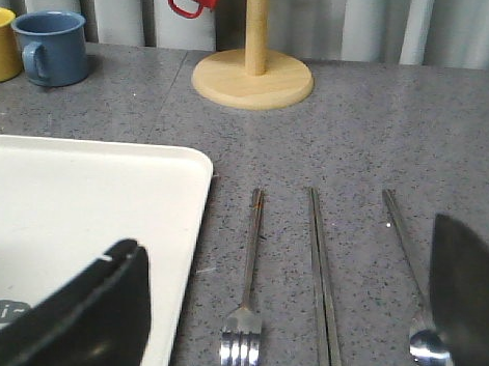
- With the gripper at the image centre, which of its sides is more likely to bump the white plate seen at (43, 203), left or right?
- Left
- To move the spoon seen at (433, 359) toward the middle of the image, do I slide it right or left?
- Left
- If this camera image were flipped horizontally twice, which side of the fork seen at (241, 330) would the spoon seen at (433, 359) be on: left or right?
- Right
